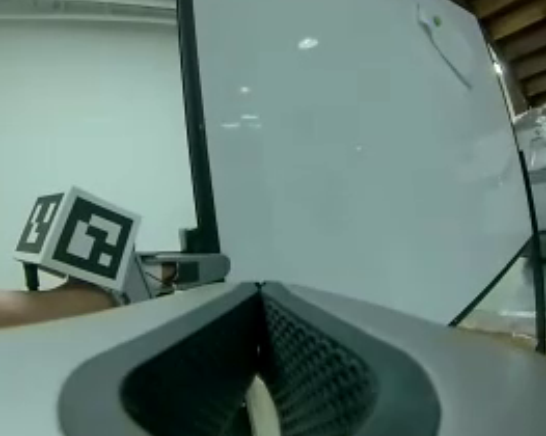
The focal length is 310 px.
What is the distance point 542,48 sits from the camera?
185.5 centimetres

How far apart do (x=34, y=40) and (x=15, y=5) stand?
0.31 meters

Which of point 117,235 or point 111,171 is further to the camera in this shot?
point 111,171

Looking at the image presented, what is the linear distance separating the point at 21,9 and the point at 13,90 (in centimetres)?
59.5

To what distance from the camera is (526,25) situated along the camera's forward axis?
167.0 cm

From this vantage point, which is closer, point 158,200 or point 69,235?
point 69,235

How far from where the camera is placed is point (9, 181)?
1534 millimetres

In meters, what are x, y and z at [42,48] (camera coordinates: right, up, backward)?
(-1.552, 1.037, -1.570)

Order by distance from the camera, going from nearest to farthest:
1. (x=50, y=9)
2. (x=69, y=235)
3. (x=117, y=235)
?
(x=69, y=235) < (x=117, y=235) < (x=50, y=9)

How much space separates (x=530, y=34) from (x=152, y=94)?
295.6cm

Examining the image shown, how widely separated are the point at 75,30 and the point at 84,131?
75.7cm

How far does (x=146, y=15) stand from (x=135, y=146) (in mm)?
955

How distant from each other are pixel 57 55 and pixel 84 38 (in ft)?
0.73

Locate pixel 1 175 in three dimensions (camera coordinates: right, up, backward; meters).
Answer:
(-1.615, 0.160, -1.507)

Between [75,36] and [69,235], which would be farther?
[75,36]

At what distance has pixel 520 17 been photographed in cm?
167.2

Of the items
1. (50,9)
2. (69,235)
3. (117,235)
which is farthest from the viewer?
(50,9)

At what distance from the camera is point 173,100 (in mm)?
2035

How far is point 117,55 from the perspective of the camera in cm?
181.8

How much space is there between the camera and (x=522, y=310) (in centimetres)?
152.7

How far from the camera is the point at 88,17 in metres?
1.61

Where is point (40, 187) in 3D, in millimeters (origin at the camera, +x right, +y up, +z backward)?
(-1392, 113, -1628)

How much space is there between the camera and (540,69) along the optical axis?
6.324 feet
